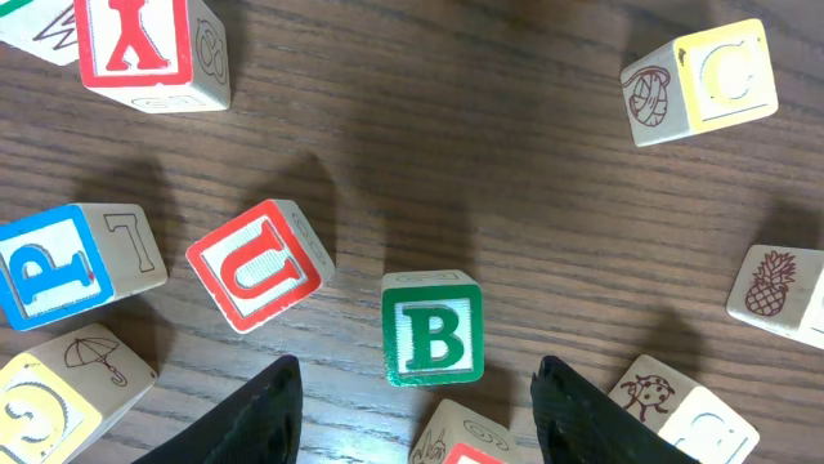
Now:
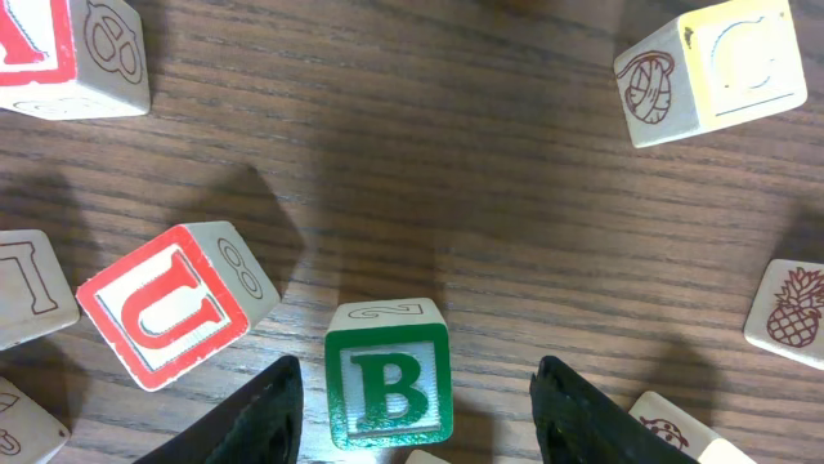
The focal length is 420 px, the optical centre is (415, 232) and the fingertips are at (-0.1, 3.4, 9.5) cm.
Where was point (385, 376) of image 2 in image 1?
[429, 327]
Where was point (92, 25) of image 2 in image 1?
[200, 37]
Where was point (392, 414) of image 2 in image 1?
[434, 358]
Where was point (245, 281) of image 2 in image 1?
[313, 249]
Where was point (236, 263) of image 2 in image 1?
[305, 234]
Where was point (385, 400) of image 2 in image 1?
[429, 346]
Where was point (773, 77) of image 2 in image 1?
[750, 91]
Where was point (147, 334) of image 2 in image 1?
[240, 287]
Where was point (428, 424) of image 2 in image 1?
[463, 367]
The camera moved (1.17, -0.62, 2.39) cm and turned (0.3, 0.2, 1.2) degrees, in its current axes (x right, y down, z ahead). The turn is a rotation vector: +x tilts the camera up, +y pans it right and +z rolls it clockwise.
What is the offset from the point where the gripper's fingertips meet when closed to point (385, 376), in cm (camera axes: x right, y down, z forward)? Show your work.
In image 1: (429, 327)
Lens distortion: small
Corrected for the turn = (429, 327) rotated by (-0.3, -0.2, -1.2) degrees = (430, 329)
Parallax in y = 329 - 376 = -47 px
Pixels from centre = 329 - 232 = 97 px
Depth = (focal length * move down - pixels from centre * move ahead) / parallax = (420 * (-0.62) - 97 * 2.39) / (-47) = (-260.4 - 231.83) / (-47) = -492.23 / (-47) = 10.5 cm
Right of the camera = (x - centre x) * depth / focal length = (385 - 415) * 10.5 / 420 = -0.8 cm
Down from the camera = (y - centre y) * depth / focal length = (376 - 232) * 10.5 / 420 = 3.6 cm
Offset = (right, down, depth) - fingertips = (-0.8, 3.6, 10.5) - (-0.1, 3.4, 9.5) = (-0.7, 0.2, 1.0) cm
Between the fingers? maybe
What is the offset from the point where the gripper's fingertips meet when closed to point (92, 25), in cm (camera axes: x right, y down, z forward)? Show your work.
In image 1: (200, 37)
Lens distortion: small
Corrected for the turn = (200, 37) rotated by (-0.3, -0.2, -1.2) degrees = (195, 44)
Parallax in x = 195 - 92 = 103 px
Pixels from centre = 195 - 415 = -220 px
Depth = (focal length * move right - pixels from centre * move ahead) / parallax = (420 * 1.17 - (-220) * 2.39) / 103 = (491.4 - (-525.8)) / 103 = 1017.2 / 103 = 9.9 cm
Right of the camera = (x - centre x) * depth / focal length = (92 - 415) * 9.9 / 420 = -7.6 cm
Down from the camera = (y - centre y) * depth / focal length = (25 - 232) * 9.9 / 420 = -4.9 cm
Offset = (right, down, depth) - fingertips = (-7.6, -4.9, 9.9) - (-0.1, 3.4, 9.5) = (-7.5, -8.3, 0.4) cm
Between the fingers? no
